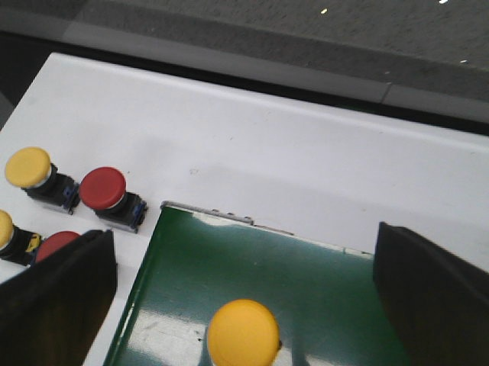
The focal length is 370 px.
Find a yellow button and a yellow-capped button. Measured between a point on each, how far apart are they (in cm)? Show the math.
Yellow button: at (27, 167), depth ≈ 32.1 cm
Yellow-capped button: at (5, 220), depth ≈ 30.4 cm
Difference across the image ≈ 4.4 cm
Depth difference = 32.1 − 30.4 = 1.7 cm
Straight-line distance = √(difference across the image² + depth difference²) = √(4.4² + 1.7²) = 4.7 cm
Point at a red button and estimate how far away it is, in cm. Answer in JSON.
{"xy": [102, 187], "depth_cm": 31.0}
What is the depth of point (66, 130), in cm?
42.7
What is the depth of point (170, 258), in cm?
28.7
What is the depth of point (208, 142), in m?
0.41
